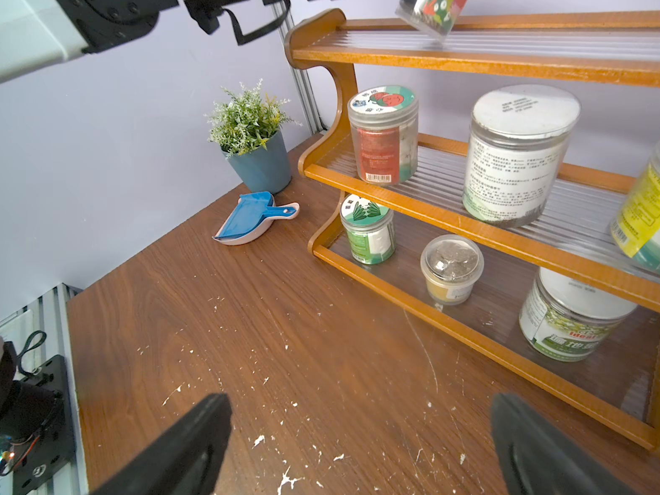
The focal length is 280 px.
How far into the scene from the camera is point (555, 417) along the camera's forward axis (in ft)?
0.986

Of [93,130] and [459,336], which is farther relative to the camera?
[93,130]

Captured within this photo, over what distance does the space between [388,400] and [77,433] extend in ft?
1.531

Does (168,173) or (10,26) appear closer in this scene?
(10,26)

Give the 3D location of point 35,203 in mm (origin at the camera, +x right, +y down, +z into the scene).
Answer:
(-571, -79, 583)

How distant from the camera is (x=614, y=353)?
31.9 cm

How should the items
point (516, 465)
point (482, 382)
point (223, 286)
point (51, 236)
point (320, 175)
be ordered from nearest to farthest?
1. point (516, 465)
2. point (482, 382)
3. point (320, 175)
4. point (223, 286)
5. point (51, 236)

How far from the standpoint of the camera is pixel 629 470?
0.851 feet

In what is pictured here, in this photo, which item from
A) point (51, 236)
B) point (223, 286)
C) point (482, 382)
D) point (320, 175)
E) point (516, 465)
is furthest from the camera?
point (51, 236)

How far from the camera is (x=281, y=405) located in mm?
389

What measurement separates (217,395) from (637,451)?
0.413m

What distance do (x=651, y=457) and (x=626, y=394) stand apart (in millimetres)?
55

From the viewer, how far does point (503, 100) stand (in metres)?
0.249

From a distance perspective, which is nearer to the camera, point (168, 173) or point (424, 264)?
point (424, 264)

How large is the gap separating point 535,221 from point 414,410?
0.246 metres

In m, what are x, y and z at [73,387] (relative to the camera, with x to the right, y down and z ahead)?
(-0.426, 0.218, 0.494)

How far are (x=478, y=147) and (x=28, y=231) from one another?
81.3cm

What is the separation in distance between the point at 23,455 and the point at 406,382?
1.783 ft

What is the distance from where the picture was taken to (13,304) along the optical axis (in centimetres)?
63.7

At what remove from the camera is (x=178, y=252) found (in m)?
0.658

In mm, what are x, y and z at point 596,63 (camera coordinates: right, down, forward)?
(177, -114, 178)

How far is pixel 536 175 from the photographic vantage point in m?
0.239

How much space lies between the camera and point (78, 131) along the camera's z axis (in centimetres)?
57.3
